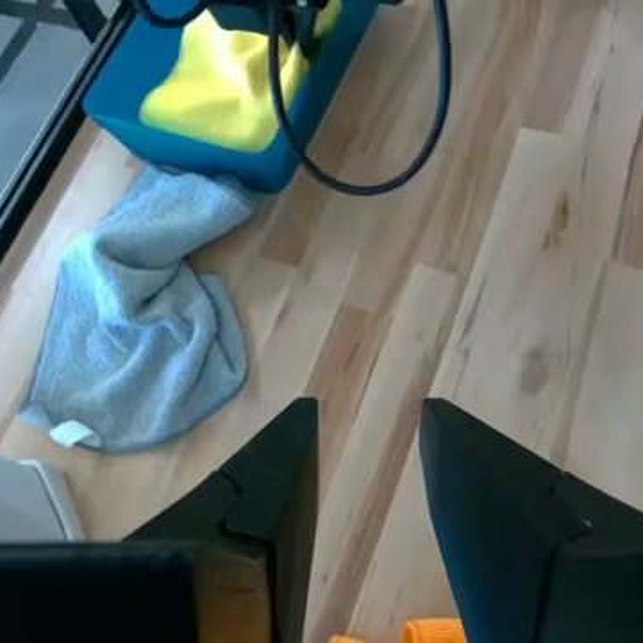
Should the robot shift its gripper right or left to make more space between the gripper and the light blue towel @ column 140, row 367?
right
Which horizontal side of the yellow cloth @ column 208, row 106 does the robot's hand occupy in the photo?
right
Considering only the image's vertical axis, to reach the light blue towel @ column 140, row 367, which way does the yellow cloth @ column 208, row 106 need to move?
down
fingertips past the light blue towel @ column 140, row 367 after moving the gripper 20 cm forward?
no
